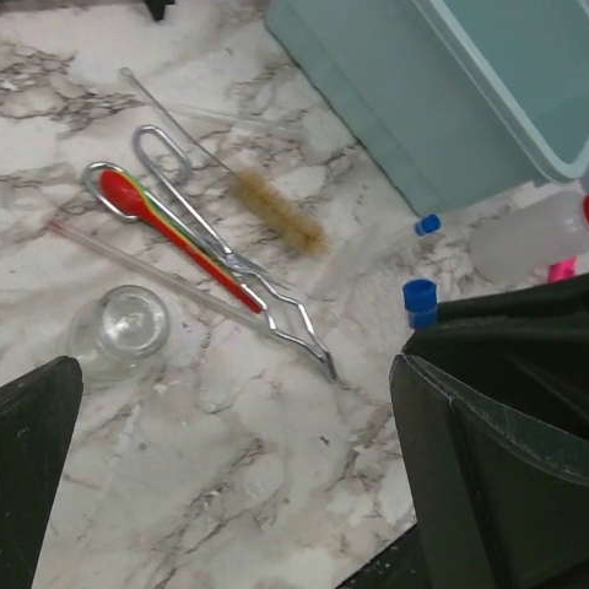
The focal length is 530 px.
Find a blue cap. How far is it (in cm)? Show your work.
Location: (420, 288)
Edge pixels: (418, 278), (423, 326)
Apparent size = √((423 − 418)² + (326 − 278)²) = 48 px
Physical size ≈ 1.9 cm
Depth = focal length × physical size ÷ apparent size = 530 × 1.9 ÷ 48 = 21.0 cm
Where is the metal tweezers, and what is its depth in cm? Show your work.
Location: (246, 270)
Edge pixels: (133, 133), (300, 348)
Apparent size = √((300 − 133)² + (348 − 133)²) = 272 px
Physical size ≈ 19.7 cm
Depth = focal length × physical size ÷ apparent size = 530 × 19.7 ÷ 272 = 38.4 cm
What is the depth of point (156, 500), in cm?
32.6
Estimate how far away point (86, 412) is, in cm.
32.0
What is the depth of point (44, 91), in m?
0.358
